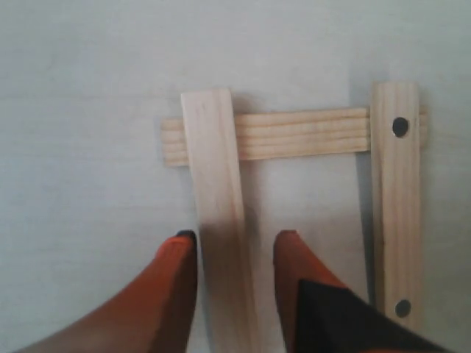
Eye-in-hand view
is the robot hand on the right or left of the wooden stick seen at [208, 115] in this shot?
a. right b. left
a
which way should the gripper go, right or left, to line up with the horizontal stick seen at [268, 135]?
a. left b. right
b
